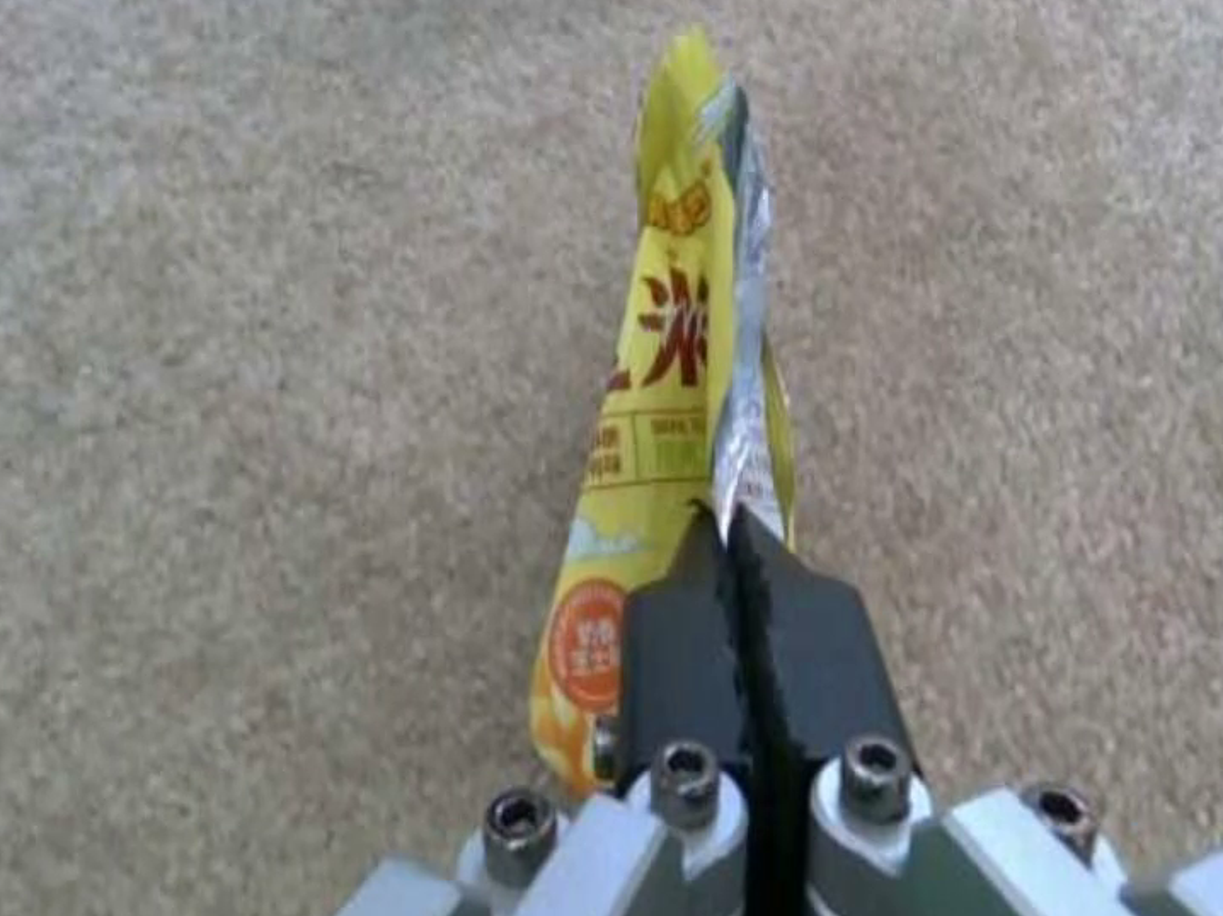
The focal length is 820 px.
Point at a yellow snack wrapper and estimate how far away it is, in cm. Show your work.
Position in the image: (692, 428)
Opposite edges: (603, 405), (790, 442)
Size in the image = √((790 - 603)² + (442 - 405)²) = 191 px
Real size ≈ 3.3 cm
Depth = focal length × real size / size in the image = 820 × 3.3 / 191 = 14.2 cm
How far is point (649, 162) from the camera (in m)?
0.15
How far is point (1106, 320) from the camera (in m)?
0.19
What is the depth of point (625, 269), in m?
0.19
